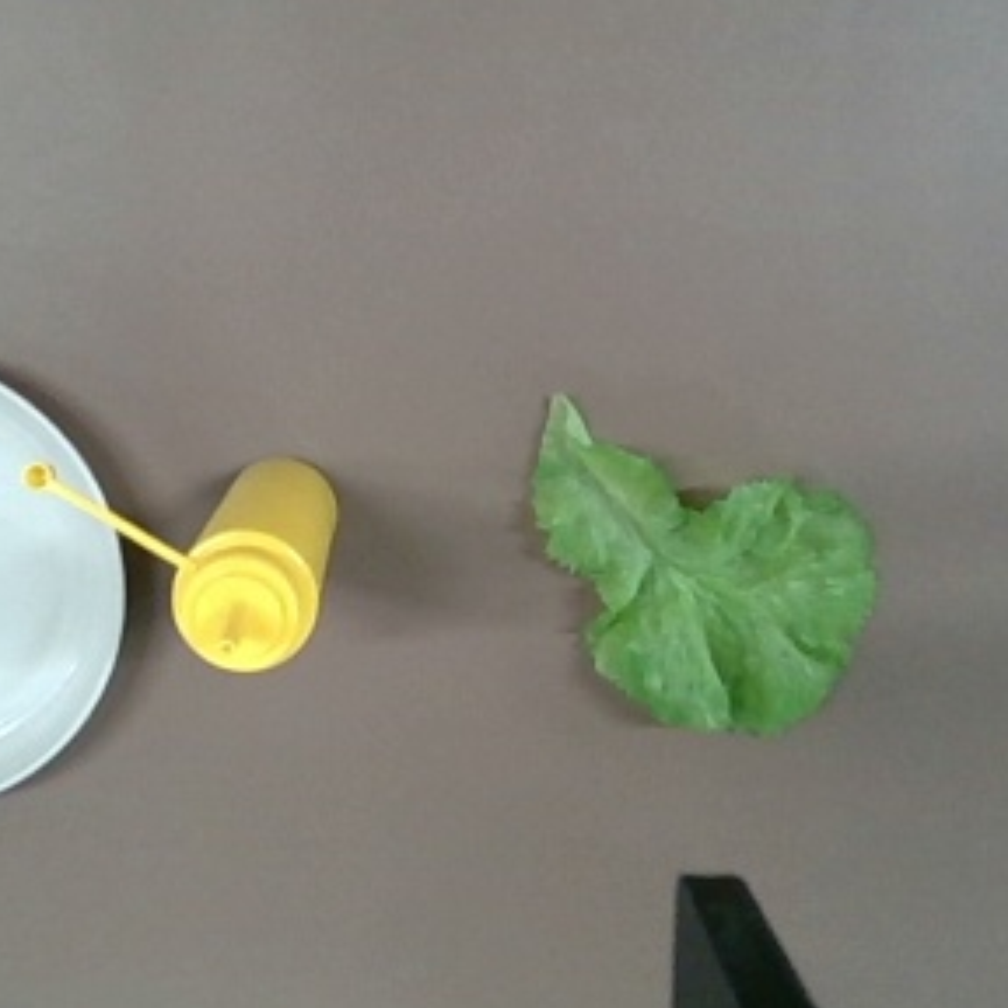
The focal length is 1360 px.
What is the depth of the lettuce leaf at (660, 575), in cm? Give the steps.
Real span ≈ 13.9 cm
Endpoints: (545, 535), (852, 643)
Span in the image = sqrt((852 - 545)^2 + (643 - 535)^2) = 325 px
Distance = focal length * real span / span in the image = 1360 * 13.9 / 325 = 58.2 cm
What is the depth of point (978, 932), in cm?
59.8
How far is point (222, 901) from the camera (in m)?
0.601
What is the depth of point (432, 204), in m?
0.557
